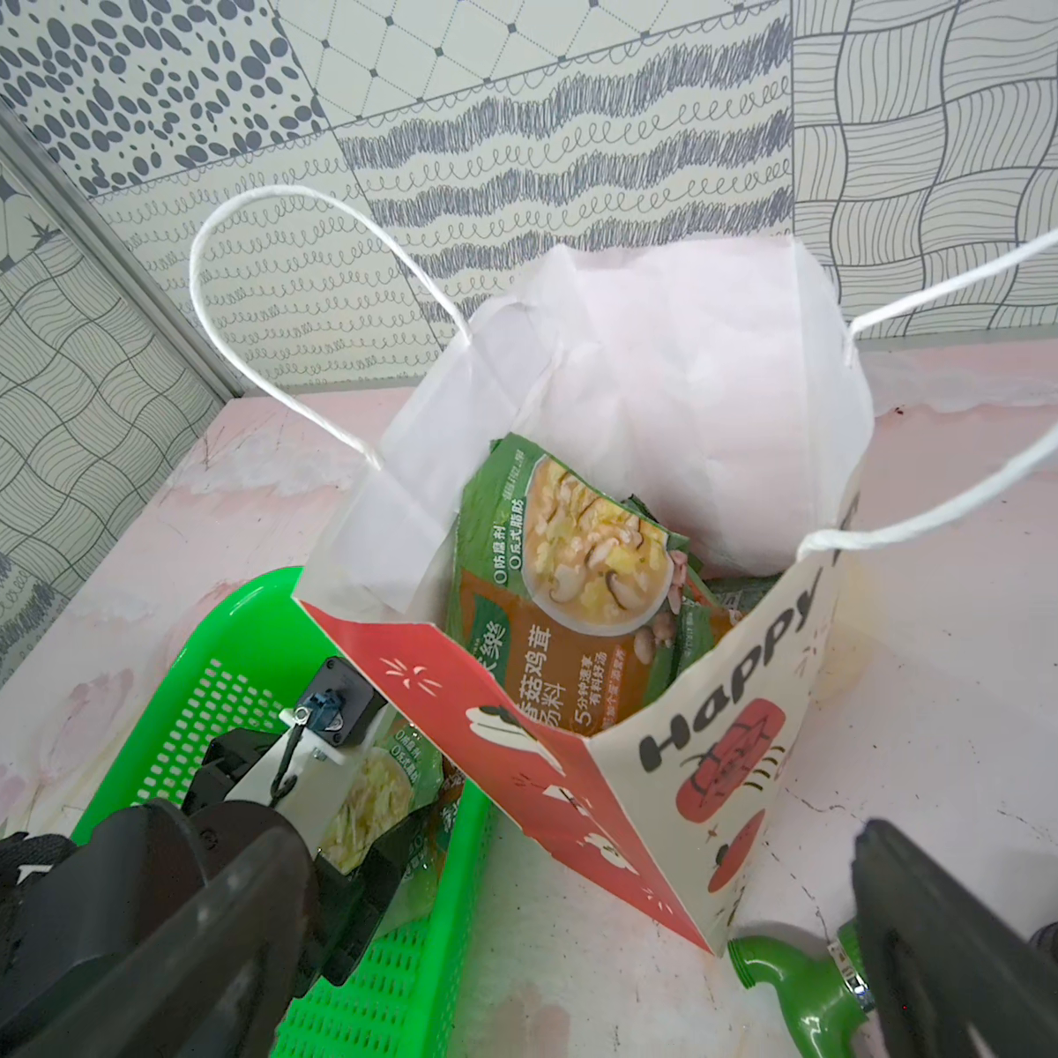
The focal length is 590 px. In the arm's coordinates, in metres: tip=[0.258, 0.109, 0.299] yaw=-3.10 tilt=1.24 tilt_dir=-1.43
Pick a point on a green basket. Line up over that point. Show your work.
Green basket: at (245, 666)
Going straight down, the gripper lands at: (726, 1036)
Gap right in the image ≈ -0.320 m
Gap up in the image ≈ 0.202 m
Image right, in the arm's axes = (cos(yaw), sin(yaw)) = (cos(-3.10), sin(-3.10)) = (-0.999, -0.042)
Image up, in the arm's axes = (-sin(yaw), cos(yaw)) = (0.042, -0.999)
Move = gap right × image right + gap up × image up = -0.320 × (-0.999, -0.042) + 0.202 × (0.042, -0.999) = (0.328, -0.188) m
Target = tip + move = (0.258, 0.109) + (0.328, -0.188) = (0.586, -0.079) m
Length of the move = √(0.328² + (-0.188)²) = 0.378 m
Lined up to begin with (within 0.02 m)? 0.378 ≥ 0.02, so no
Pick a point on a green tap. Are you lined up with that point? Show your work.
Green tap: at (827, 1004)
Going straight down, the gripper lands at: (726, 1036)
Gap right in the image ≈ 0.049 m
Gap up in the image ≈ 0.008 m
Image right, in the arm's axes = (cos(yaw), sin(yaw)) = (cos(-3.10), sin(-3.10)) = (-0.999, -0.042)
Image up, in the arm's axes = (-sin(yaw), cos(yaw)) = (0.042, -0.999)
Move = gap right × image right + gap up × image up = 0.049 × (-0.999, -0.042) + 0.008 × (0.042, -0.999) = (-0.049, -0.010) m
Target = tip + move = (0.258, 0.109) + (-0.049, -0.010) = (0.209, 0.099) m
Length of the move = √((-0.049)² + (-0.010)²) = 0.050 m
Lined up (within 0.02 m)? 0.050 ≥ 0.02, so no
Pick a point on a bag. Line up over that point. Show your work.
Bag: at (668, 361)
Going straight down, the gripper lands at: (726, 1036)
Gap right in the image ≈ 0.028 m (measured in the arm's xy plane; from this camera angle, the point appears left of the landing spot)
Gap up in the image ≈ 0.226 m
Image right, in the arm's axes = (cos(yaw), sin(yaw)) = (cos(-3.10), sin(-3.10)) = (-0.999, -0.042)
Image up, in the arm's axes = (-sin(yaw), cos(yaw)) = (0.042, -0.999)
Move = gap right × image right + gap up × image up = 0.028 × (-0.999, -0.042) + 0.226 × (0.042, -0.999) = (-0.018, -0.227) m
Target = tip + move = (0.258, 0.109) + (-0.018, -0.227) = (0.240, -0.118) m
Length of the move = √((-0.018)² + (-0.227)²) = 0.228 m
Lined up to begin with (within 0.02 m)? 0.228 ≥ 0.02, so no
